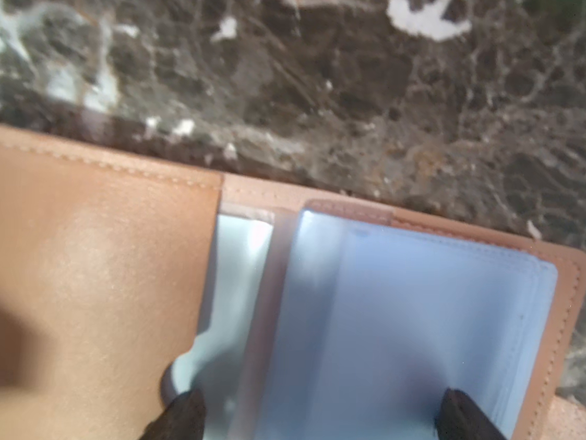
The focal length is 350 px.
(1) Are my finger tips less than 0.6 inches off from the bluish sleeves at [407, 309]?
Solution: No
